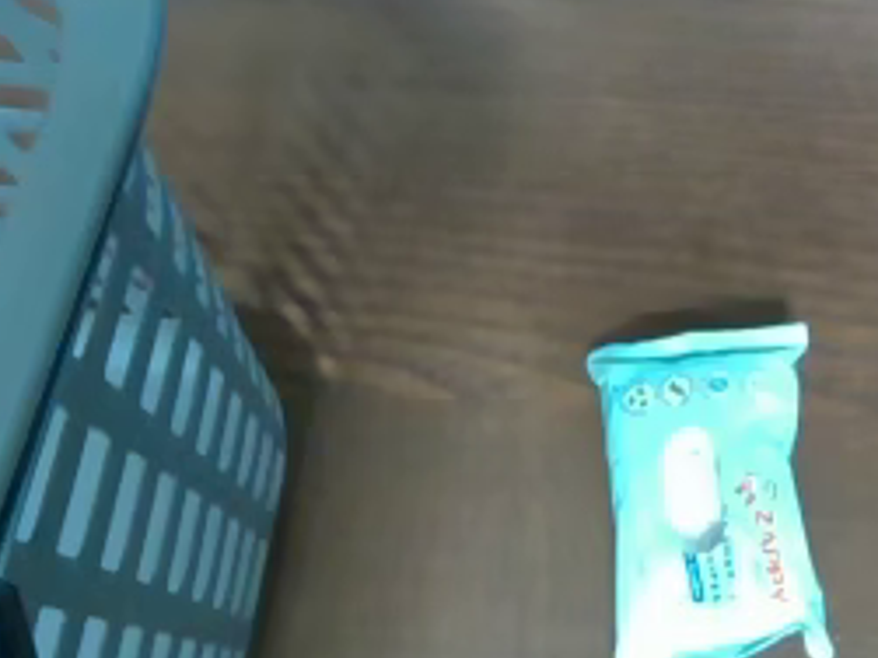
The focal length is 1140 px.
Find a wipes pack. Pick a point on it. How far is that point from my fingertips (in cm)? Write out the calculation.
Where the fingertips would meet: at (555, 652), depth ≈ 9.5 cm
Wipes pack: at (718, 593), depth ≈ 39.2 cm
Ahead = object depth − fingertip depth = 39.2 − 9.5 = 29.7 cm
Right of the fingertips ≈ 5.3 cm
Down from the fingertips ≈ 8.5 cm
Total distance = √(ahead² + right² + down²) = √(29.7² + 5.3² + 8.5²) = 31.3 cm
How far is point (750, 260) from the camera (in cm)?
47.6
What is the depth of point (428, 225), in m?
0.492
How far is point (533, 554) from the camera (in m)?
0.434
